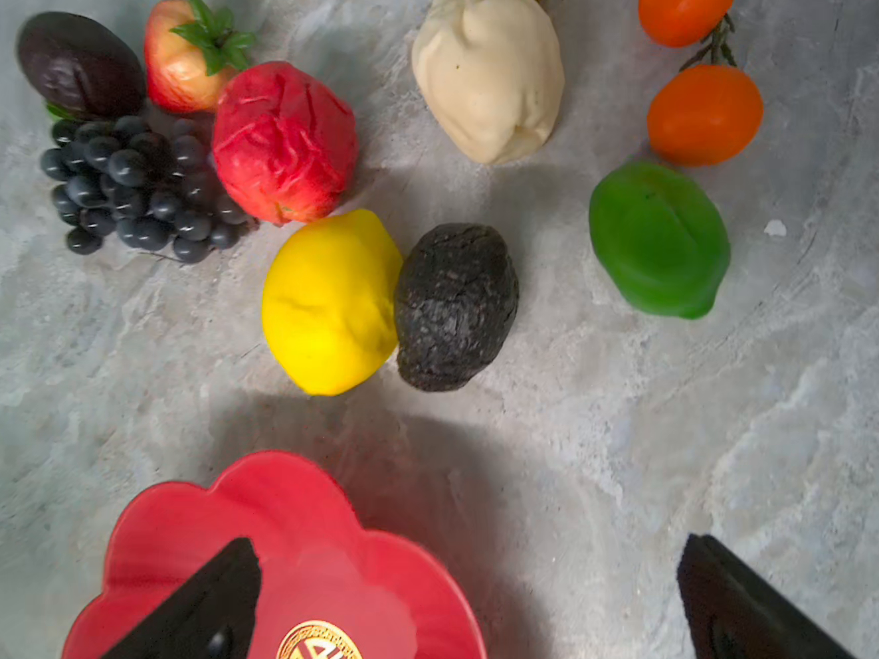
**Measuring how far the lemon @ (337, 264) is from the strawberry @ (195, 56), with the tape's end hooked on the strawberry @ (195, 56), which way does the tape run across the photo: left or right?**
right

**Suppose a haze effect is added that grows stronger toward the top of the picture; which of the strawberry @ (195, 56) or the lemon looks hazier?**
the strawberry

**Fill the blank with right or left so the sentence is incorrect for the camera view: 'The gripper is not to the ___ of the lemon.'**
right

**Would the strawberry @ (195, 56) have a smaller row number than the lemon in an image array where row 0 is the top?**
yes

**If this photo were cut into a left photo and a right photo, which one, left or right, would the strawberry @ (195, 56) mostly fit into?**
left

